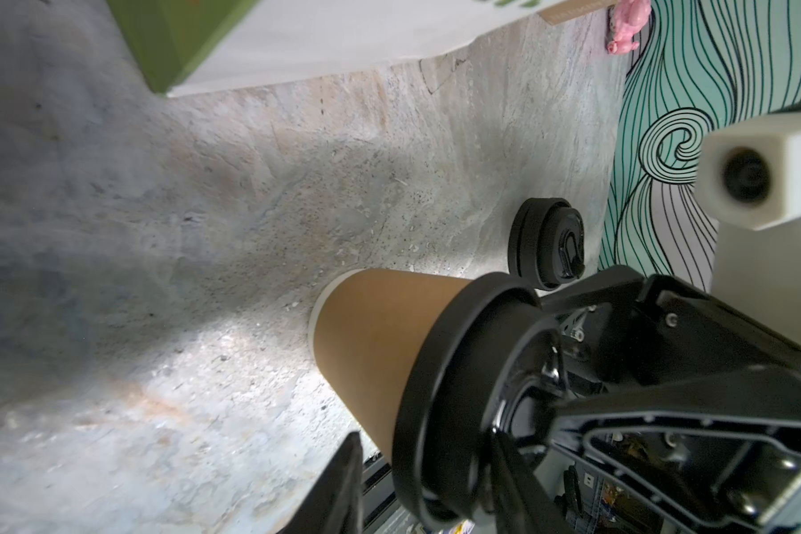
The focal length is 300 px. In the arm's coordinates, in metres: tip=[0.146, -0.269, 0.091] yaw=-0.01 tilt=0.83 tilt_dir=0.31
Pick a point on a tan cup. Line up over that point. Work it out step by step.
Tan cup: pixel (375, 312)
Where the gripper would land: (418, 448)
Error right in the image ~ 0.011 m, ignoring height (the point only appears left of the landing spot because of the viewpoint)
Error up in the image ~ 0.030 m
Image right, in the arm's axes = (cos(yaw), sin(yaw)) = (cos(-0.01), sin(-0.01)) = (1.000, -0.010)
Image up, in the arm's axes = (-sin(yaw), cos(yaw)) = (0.010, 1.000)
Move = error right * image right + error up * image up = 0.011 * (1.000, -0.010) + 0.030 * (0.010, 1.000) = (0.011, 0.030) m
Goal = tip + move = (0.146, -0.269) + (0.011, 0.030) = (0.157, -0.239) m
Length of the move = sqrt(0.011**2 + 0.030**2) = 0.032 m
Lined up already (within 0.02 m)? 0.032 >= 0.02, so no
